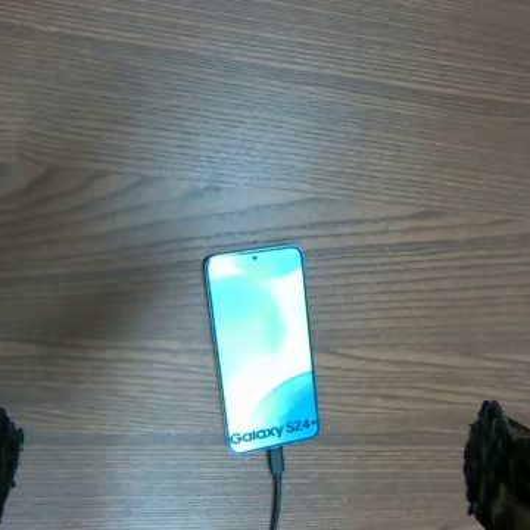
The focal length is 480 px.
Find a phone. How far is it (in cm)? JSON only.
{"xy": [255, 278], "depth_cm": 36.1}
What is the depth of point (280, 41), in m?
0.35
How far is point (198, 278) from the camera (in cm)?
36.0
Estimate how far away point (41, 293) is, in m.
0.34
